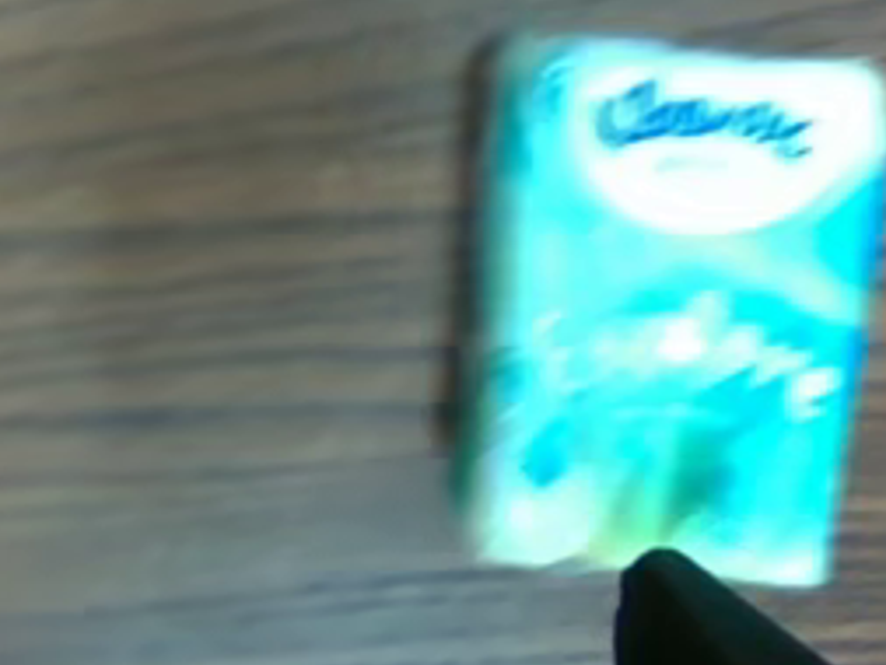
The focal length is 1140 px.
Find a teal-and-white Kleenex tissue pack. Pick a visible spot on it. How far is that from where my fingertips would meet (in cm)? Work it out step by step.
Where the fingertips would meet: at (295, 604), depth ≈ 9.5 cm
Teal-and-white Kleenex tissue pack: at (684, 190), depth ≈ 15.1 cm
Ahead = object depth - fingertip depth = 15.1 - 9.5 = 5.6 cm
Right of the fingertips ≈ 5.2 cm
Down from the fingertips ≈ -3.4 cm
Straight-line distance = √(ahead² + right² + down²) = √(5.6² + 5.2² + (-3.4)²) = 8.4 cm
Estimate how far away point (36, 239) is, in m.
0.181
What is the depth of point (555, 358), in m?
0.155
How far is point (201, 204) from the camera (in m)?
0.180
